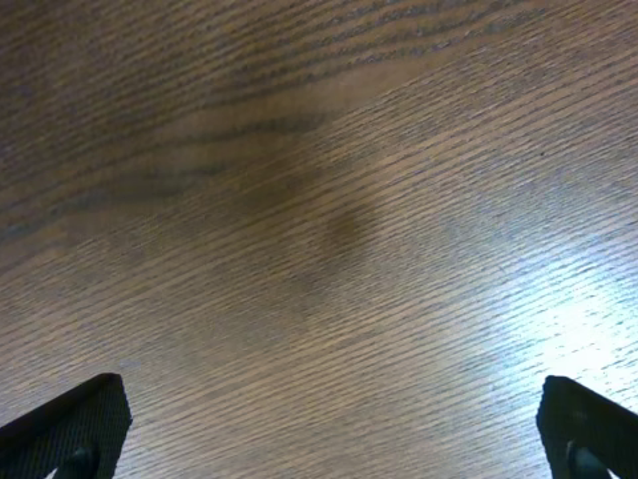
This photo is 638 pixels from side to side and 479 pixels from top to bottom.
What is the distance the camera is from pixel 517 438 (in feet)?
0.526

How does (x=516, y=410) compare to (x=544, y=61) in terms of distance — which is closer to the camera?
(x=544, y=61)

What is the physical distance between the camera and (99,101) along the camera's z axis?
0.480ft

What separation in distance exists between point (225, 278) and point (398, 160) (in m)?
0.073

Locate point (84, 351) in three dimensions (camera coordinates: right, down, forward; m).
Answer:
(-0.089, 0.043, 0.165)

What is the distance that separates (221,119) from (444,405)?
0.427ft

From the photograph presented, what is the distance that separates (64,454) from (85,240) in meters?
0.097

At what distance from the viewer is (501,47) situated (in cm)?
13.5

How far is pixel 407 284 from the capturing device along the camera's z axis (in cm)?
15.2

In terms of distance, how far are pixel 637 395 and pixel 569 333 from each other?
36 millimetres

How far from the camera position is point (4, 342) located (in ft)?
0.544

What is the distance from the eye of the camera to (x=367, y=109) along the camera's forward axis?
141 mm

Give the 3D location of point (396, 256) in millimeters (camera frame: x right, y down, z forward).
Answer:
(27, 6, 150)

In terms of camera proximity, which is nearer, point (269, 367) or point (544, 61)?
point (544, 61)

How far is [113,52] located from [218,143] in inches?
1.77

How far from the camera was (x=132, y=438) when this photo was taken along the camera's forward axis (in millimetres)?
171

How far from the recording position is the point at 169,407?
16.7 cm

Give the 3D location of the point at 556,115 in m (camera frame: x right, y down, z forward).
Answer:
(0.078, -0.041, 0.138)

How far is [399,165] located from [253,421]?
4.33 inches

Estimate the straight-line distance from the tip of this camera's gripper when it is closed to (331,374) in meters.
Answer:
0.067

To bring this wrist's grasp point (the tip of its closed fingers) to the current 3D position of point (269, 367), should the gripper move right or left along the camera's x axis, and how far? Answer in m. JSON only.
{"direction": "left", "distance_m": 0.020}

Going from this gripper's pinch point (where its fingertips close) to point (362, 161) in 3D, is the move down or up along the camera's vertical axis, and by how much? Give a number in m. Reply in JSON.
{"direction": "up", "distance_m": 0.061}

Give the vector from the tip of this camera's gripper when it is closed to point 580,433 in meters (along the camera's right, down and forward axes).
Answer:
(0.047, 0.002, -0.016)

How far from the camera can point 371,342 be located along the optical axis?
0.514ft
